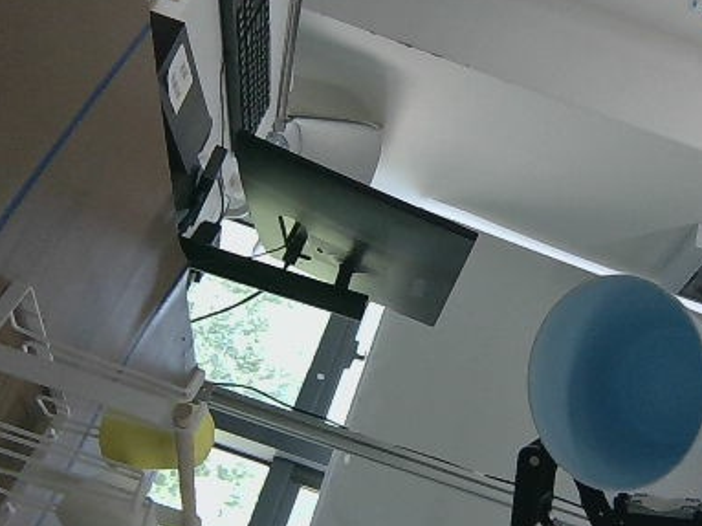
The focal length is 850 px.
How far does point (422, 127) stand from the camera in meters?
2.620

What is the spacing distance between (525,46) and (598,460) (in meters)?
2.195

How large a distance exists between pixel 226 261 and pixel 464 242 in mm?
395

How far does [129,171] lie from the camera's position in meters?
0.849

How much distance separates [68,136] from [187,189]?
538mm

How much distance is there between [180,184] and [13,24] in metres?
0.628

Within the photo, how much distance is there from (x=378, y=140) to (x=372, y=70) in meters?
0.205

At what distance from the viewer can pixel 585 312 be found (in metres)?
0.362

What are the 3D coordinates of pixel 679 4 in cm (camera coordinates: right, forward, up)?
(93.0, 235.1, 73.5)

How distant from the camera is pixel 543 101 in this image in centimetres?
235.4

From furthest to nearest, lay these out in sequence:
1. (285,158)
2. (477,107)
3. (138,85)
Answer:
(477,107) → (285,158) → (138,85)

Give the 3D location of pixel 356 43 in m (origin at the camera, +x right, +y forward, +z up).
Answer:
(0.017, 2.432, 0.623)

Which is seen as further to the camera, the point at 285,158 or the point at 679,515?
the point at 285,158

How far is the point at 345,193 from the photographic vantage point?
1.046 meters

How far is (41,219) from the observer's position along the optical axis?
27.94 inches

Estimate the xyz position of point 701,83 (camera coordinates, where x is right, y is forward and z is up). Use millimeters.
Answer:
(1010, 2387, 521)

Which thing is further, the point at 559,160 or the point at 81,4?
the point at 559,160

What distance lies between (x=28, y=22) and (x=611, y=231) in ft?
7.765

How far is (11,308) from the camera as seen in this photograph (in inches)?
26.80

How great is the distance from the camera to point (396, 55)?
2415mm

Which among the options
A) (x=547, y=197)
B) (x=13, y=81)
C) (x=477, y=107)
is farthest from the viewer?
(x=547, y=197)

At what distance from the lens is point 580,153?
97.35 inches

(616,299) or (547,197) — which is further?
(547,197)
